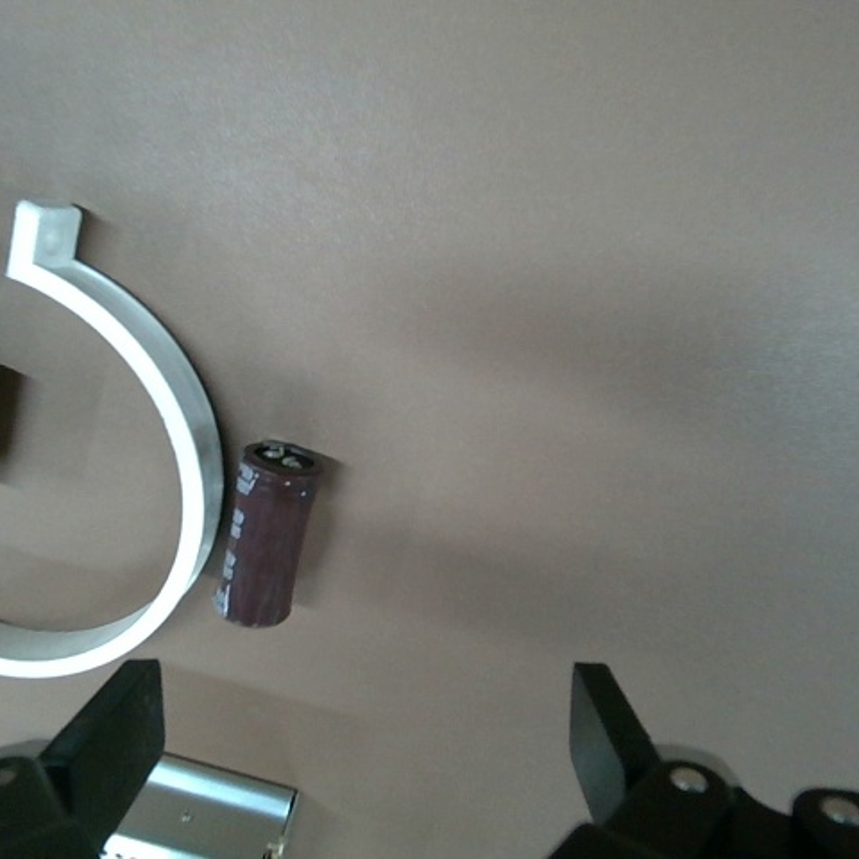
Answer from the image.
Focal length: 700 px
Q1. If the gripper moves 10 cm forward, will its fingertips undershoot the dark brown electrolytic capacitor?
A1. No.

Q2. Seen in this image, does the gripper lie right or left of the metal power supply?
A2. Right.

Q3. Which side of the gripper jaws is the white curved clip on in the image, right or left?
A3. Left.

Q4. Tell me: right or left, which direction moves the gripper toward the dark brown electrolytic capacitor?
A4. Left.

